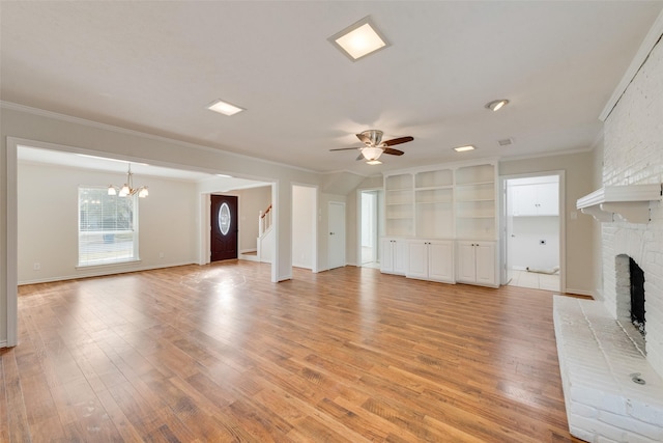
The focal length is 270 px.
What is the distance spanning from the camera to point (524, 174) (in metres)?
5.20

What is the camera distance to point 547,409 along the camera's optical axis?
190cm

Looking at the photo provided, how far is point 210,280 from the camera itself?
6.04 metres

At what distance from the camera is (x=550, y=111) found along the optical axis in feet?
9.96

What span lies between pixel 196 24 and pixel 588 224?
618 cm

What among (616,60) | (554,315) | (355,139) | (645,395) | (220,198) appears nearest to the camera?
(645,395)

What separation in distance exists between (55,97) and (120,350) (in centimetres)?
260

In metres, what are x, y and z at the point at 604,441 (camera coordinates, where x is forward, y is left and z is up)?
(1.59, -1.61, -1.29)

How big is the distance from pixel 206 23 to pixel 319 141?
259 cm

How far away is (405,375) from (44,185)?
7.87 meters

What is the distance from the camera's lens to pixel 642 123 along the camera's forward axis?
200 centimetres

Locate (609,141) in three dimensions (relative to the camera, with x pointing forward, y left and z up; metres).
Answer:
(2.97, -3.07, 0.88)

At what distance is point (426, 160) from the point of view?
5547mm

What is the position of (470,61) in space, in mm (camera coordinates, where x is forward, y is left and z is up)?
(2057, -1063, 1217)

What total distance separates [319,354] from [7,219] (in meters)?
3.53

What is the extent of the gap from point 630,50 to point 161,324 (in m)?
5.26

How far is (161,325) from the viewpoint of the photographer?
344 centimetres

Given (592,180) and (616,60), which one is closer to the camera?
(616,60)

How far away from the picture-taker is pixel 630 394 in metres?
1.55

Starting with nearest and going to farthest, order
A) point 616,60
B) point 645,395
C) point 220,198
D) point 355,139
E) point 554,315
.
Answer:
point 645,395 < point 616,60 < point 554,315 < point 355,139 < point 220,198

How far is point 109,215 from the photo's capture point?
6766 millimetres

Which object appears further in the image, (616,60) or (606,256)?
(606,256)

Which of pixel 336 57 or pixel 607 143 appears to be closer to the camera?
pixel 336 57
